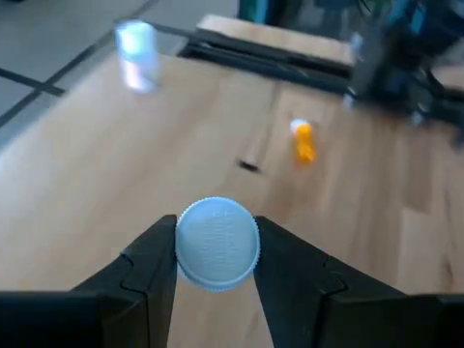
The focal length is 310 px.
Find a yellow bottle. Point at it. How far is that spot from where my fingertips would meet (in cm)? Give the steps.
Where the fingertips would meet: pixel (219, 231), depth ≈ 11.0 cm
Yellow bottle: pixel (301, 129), depth ≈ 47.4 cm
Forward = object depth - fingertip depth = 47.4 - 11.0 = 36.4 cm
Right of the fingertips ≈ 15.7 cm
Down from the fingertips ≈ -9.1 cm
Total distance = √(forward² + right² + down²) = √(36.4² + 15.7² + (-9.1)²) = 40.7 cm
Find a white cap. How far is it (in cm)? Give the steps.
Location: (217, 231)
Edges: (217, 197), (217, 291)
Apparent span = 291 - 197 = 94 px
Real span ≈ 2.8 cm
Depth = focal length · real span / apparent span = 310 · 2.8 / 94 = 9.2 cm
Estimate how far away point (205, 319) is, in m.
0.331
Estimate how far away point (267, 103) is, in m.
0.316
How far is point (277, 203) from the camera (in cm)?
41.8
